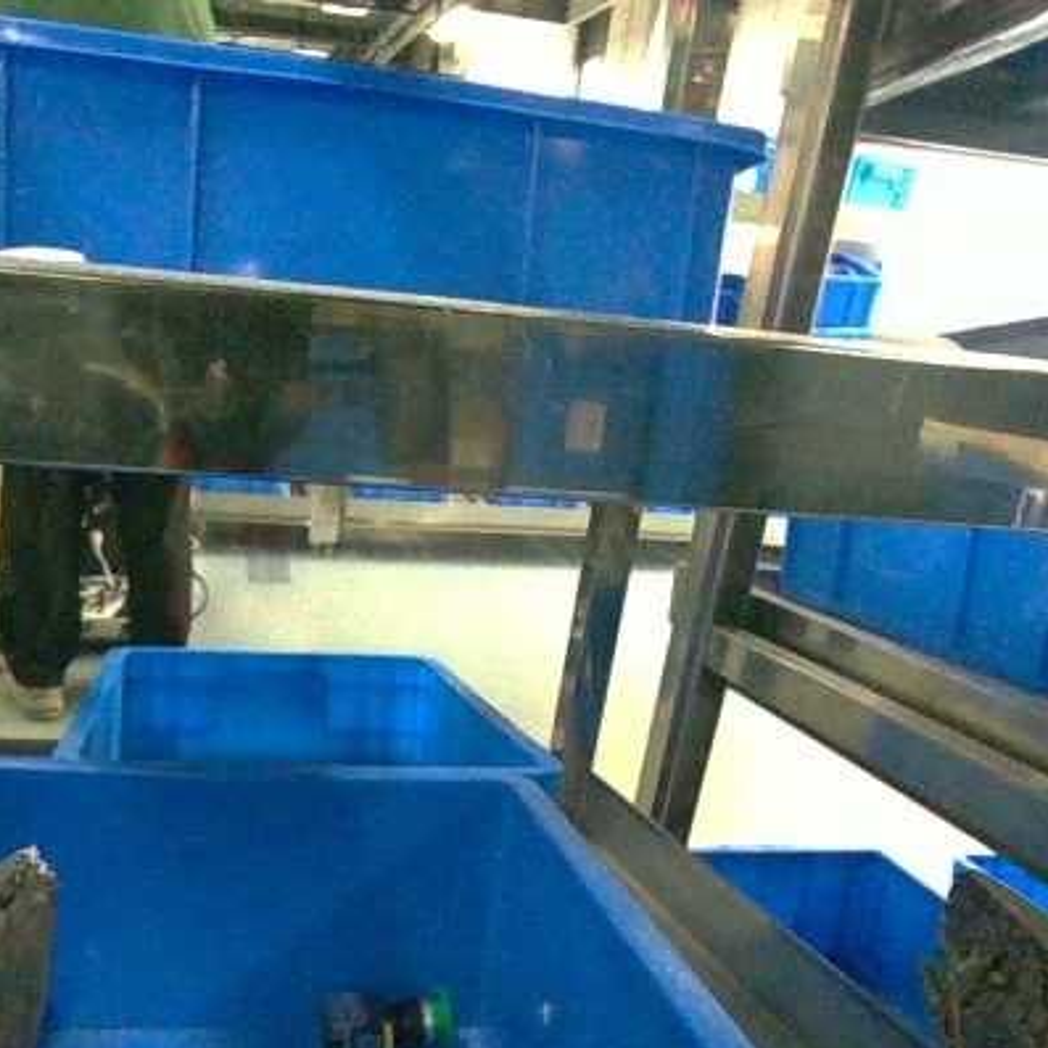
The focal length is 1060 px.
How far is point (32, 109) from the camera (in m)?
0.58
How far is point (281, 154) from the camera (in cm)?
61.3
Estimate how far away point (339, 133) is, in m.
0.62
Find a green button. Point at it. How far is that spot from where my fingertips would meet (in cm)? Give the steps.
Where the fingertips would meet: at (489, 897), depth ≈ 10.1 cm
Green button: at (394, 1025), depth ≈ 62.5 cm
Ahead = object depth − fingertip depth = 62.5 − 10.1 = 52.4 cm
Right of the fingertips ≈ -1.0 cm
Down from the fingertips ≈ 19.4 cm
Total distance = √(ahead² + right² + down²) = √(52.4² + (-1.0)² + 19.4²) = 55.9 cm
